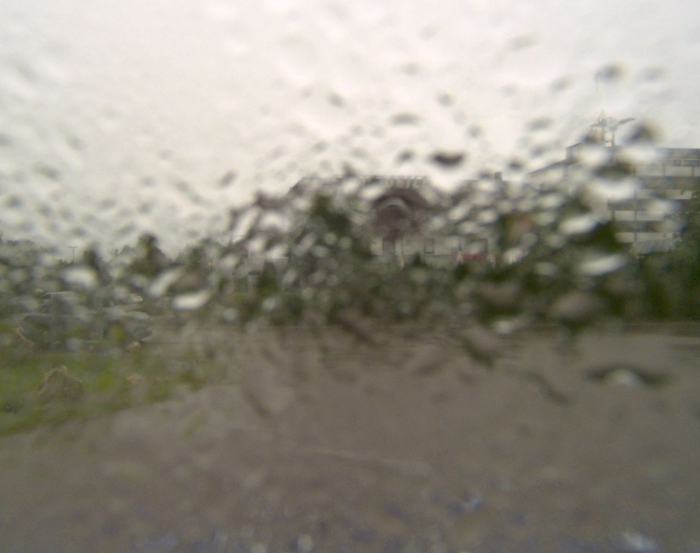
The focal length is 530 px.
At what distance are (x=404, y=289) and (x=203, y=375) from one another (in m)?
16.9

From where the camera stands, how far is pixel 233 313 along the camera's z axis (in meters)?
26.7

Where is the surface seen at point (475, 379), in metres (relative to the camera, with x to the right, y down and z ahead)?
(2.22, 1.91, 9.97)

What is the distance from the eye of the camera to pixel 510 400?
8135 millimetres

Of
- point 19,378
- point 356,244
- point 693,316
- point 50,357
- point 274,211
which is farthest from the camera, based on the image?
point 274,211

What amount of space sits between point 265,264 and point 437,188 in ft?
70.8

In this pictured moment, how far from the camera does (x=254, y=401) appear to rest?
25.7 ft

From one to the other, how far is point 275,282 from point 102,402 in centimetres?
3043

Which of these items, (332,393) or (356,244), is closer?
(332,393)

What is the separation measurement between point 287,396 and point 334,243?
71.6ft

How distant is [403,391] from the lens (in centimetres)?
875

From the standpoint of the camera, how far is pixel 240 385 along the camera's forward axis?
9218 mm

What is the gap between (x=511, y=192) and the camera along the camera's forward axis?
182 ft

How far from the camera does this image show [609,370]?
11247 mm

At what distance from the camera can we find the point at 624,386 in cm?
931

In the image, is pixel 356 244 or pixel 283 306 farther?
pixel 356 244

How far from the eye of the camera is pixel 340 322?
1034 inches

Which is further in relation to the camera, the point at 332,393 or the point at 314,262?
the point at 314,262

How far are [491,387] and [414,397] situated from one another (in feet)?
5.36

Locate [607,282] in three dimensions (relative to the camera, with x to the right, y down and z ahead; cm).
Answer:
(1126, 31, 2522)

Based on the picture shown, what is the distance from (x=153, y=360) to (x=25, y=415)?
6449 millimetres

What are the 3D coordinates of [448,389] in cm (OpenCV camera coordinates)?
(153, 185, 881)

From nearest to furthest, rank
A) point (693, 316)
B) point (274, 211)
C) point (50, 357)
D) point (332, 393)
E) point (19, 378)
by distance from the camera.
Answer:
point (332, 393), point (19, 378), point (50, 357), point (693, 316), point (274, 211)
